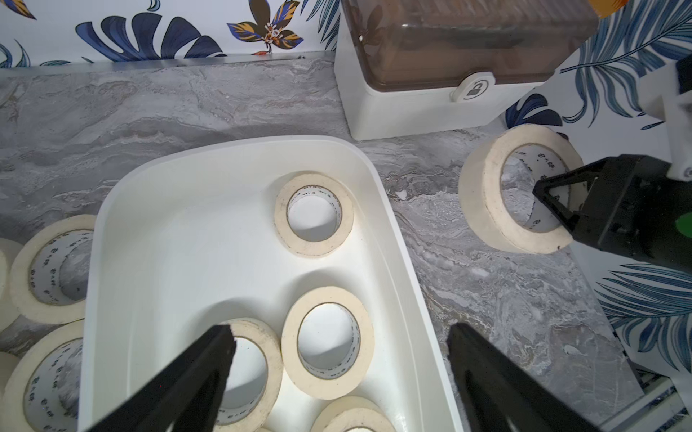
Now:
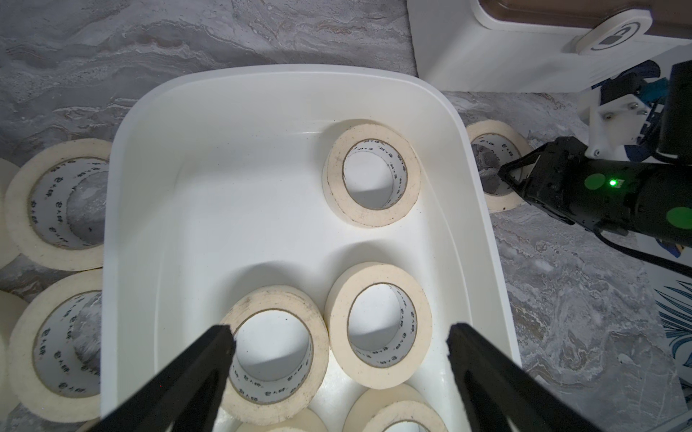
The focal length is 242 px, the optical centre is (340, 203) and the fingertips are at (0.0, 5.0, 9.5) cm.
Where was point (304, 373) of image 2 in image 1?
[261, 393]
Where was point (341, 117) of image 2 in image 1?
[285, 171]
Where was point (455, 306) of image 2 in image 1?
[394, 317]
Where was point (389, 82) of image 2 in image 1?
[314, 143]
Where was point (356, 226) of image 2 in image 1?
[304, 257]
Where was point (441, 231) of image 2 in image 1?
[376, 253]
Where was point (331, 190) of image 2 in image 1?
[277, 230]
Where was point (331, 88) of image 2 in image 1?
[269, 152]
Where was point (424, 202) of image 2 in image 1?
[362, 230]
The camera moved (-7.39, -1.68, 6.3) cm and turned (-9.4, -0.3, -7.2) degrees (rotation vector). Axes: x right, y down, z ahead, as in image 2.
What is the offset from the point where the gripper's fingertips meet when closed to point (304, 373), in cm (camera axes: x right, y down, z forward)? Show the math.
Same point in image 1: (261, 393)
Lens distortion: small
Without the rotation = (261, 393) rotated by (9.4, 0.3, 7.2) degrees = (252, 326)
Shift in x = 252 - 304 = -52 px
Pixels from centre = 252 - 340 = -88 px
Depth = (focal length · move right - pixels from centre · move ahead) / shift = (242 · (-7.39) - (-88) · 6.3) / (-52) = (-1788.38 - (-554.4)) / (-52) = -1233.98 / (-52) = 23.7 cm
Right of the camera ≈ -3.6 cm
Down from the camera ≈ 15.6 cm
Offset = (right, down, depth) - fingertips = (-3.6, 15.6, 23.7) - (0.0, 5.0, 9.5) = (-3.6, 10.6, 14.2) cm
Would closing now pinch that exact spot? no
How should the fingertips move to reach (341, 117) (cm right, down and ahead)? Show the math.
Same point in image 1: (285, 171)
Lens distortion: small
Without the rotation = (285, 171) rotated by (9.4, 0.3, 7.2) degrees = (291, 123)
Shift in x = 291 - 341 = -50 px
Pixels from centre = 291 - 340 = -49 px
Depth = (focal length · move right - pixels from centre · move ahead) / shift = (242 · (-7.39) - (-49) · 6.3) / (-50) = (-1788.38 - (-308.7)) / (-50) = -1479.68 / (-50) = 29.6 cm
Right of the camera ≈ 0.0 cm
Down from the camera ≈ -9.9 cm
Offset = (right, down, depth) - fingertips = (0.0, -9.9, 29.6) - (0.0, 5.0, 9.5) = (0.0, -14.9, 20.1) cm
Would closing now pinch that exact spot? no
